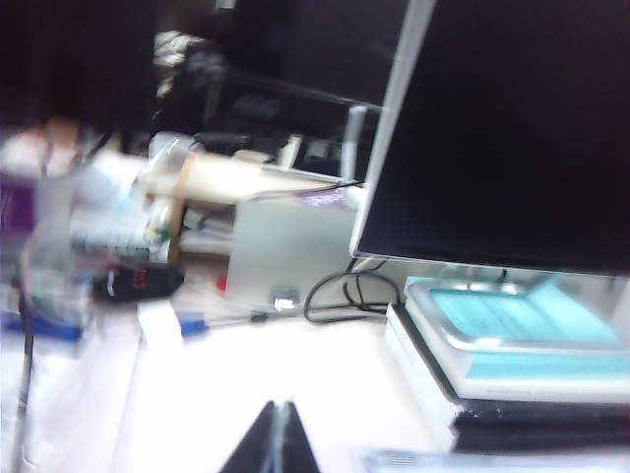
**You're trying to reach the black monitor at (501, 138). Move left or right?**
right

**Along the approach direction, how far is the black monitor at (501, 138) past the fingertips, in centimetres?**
36.0

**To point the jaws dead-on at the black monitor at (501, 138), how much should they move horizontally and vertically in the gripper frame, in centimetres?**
right 17.7 / down 4.6

